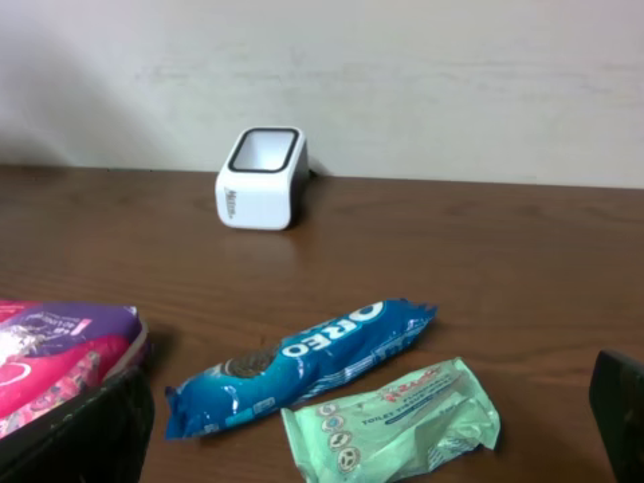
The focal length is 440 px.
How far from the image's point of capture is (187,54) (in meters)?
0.60

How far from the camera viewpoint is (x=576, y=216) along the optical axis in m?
0.48

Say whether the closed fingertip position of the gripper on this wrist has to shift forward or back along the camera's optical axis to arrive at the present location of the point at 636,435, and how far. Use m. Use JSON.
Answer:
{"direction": "back", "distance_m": 0.018}

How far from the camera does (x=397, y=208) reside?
53.0 centimetres

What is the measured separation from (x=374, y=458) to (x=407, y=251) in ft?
0.83

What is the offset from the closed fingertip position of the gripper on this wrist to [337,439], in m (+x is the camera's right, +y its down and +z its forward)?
(0.000, 0.074, 0.143)

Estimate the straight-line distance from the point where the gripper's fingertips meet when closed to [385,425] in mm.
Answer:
161

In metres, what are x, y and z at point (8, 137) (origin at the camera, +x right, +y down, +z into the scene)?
(-0.509, -0.170, 0.753)

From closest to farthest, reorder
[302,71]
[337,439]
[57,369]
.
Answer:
[337,439], [57,369], [302,71]

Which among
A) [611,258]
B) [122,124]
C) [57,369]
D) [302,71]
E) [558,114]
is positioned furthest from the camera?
[122,124]

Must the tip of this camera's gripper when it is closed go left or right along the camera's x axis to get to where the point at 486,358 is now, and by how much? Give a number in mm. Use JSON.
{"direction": "right", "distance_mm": 114}

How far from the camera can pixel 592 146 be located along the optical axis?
51.8cm

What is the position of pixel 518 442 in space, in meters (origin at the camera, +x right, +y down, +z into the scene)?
(0.120, 0.122, 0.254)

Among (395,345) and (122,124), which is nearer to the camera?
(395,345)

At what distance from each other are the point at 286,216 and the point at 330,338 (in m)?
0.21

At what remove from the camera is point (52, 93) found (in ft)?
2.26

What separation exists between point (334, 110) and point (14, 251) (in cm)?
41.2

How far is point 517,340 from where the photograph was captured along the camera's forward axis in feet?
1.07

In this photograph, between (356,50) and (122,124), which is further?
(122,124)

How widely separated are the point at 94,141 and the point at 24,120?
0.392 feet

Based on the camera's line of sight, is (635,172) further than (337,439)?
Yes

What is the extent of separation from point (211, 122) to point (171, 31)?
0.12m

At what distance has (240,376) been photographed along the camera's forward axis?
11.06 inches

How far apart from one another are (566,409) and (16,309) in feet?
1.24

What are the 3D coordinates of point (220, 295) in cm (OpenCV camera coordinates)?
(-9.1, 5.0, 40.9)

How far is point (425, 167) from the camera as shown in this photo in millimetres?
590

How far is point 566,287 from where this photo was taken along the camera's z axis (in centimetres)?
37.2
